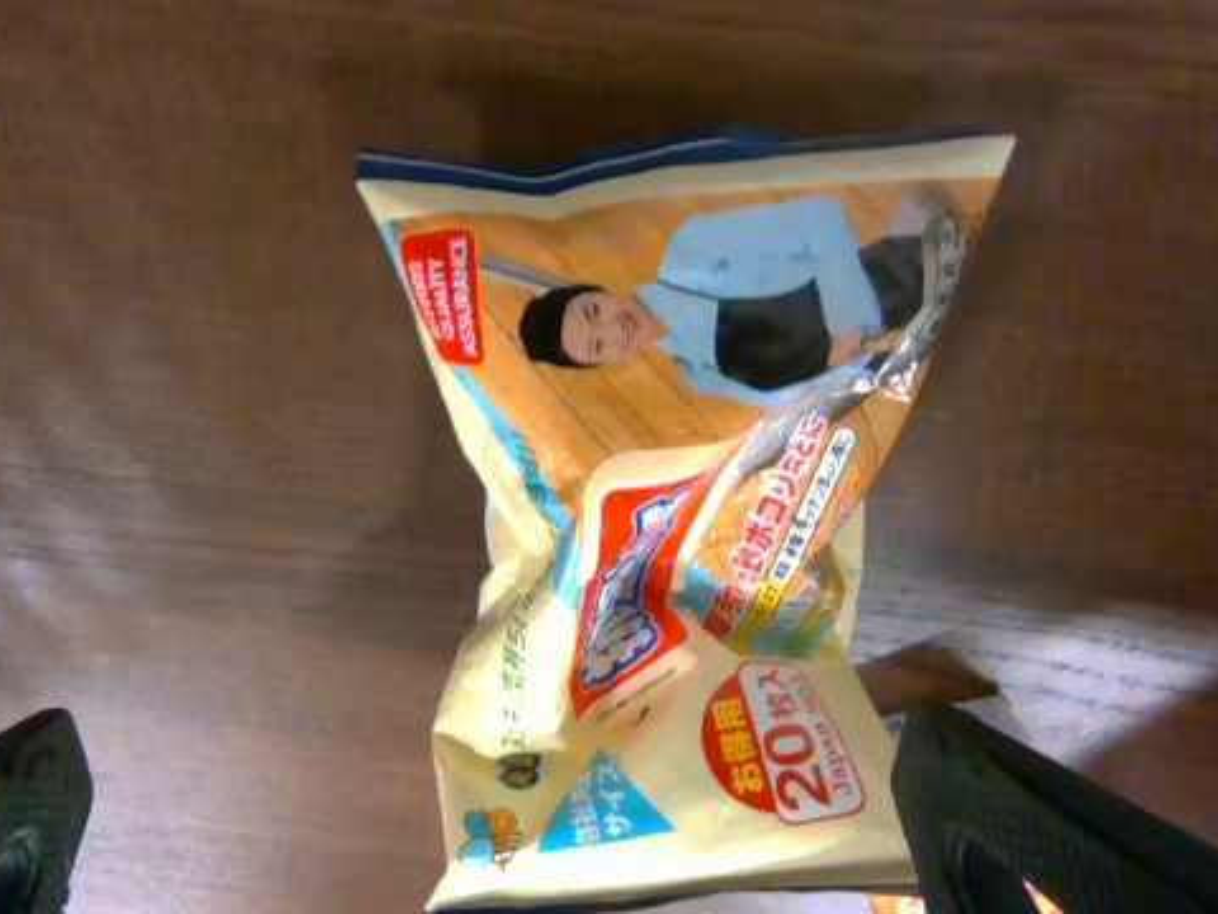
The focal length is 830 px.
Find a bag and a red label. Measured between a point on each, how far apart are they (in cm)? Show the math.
Bag: pixel (678, 293), depth ≈ 16.9 cm
Red label: pixel (435, 252), depth ≈ 17.1 cm
Gap in the image plane ≈ 5.1 cm
Depth gap = 17.1 - 16.9 = 0.2 cm
Distance = √(gap in the image plane² + depth gap²) = √(5.1² + 0.2²) = 5.1 cm
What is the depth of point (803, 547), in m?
0.204
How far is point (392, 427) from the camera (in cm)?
23.2
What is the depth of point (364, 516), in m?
0.245
